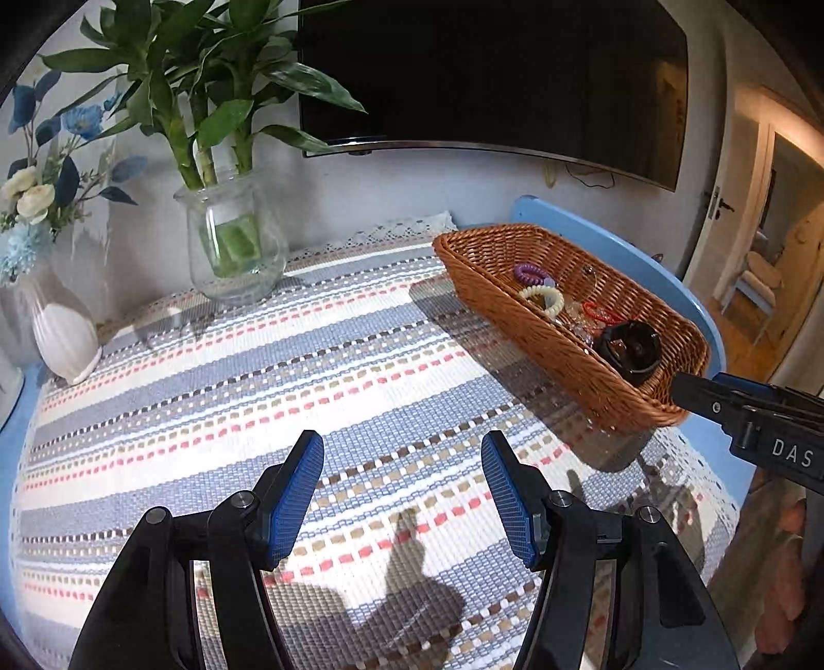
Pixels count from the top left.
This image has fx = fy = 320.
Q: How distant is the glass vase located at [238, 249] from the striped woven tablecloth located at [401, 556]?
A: 33.6 centimetres
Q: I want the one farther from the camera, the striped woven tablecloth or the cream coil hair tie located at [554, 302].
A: The cream coil hair tie
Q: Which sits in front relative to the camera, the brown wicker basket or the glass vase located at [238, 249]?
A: The glass vase
